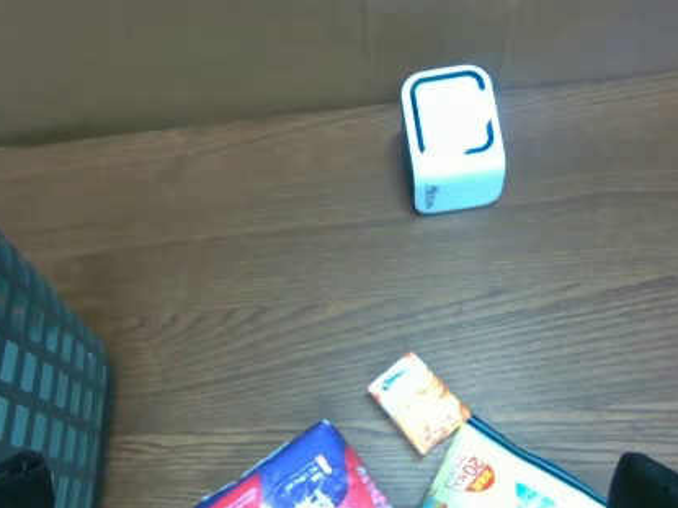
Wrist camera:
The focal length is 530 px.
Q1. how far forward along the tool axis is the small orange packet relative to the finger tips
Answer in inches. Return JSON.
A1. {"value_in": 12.0}

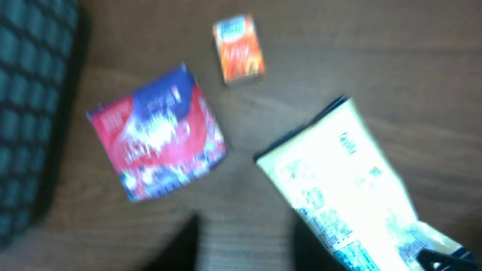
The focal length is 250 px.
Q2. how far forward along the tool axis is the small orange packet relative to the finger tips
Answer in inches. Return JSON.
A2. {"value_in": 10.0}

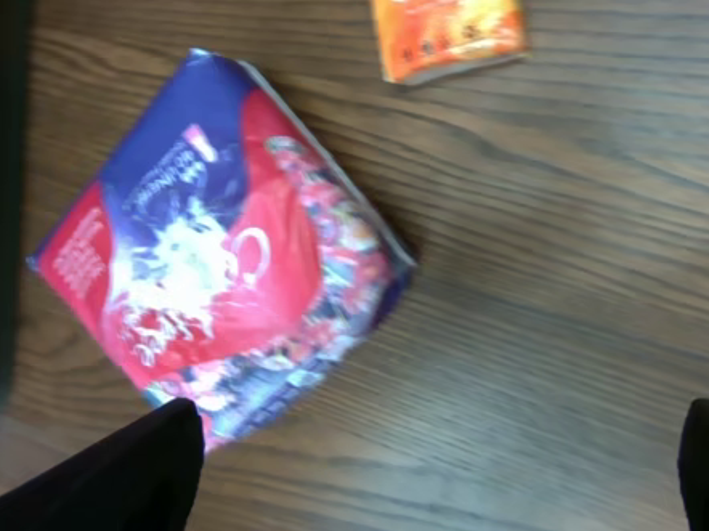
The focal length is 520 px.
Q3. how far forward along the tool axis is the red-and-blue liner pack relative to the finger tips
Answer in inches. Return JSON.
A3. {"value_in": 4.0}

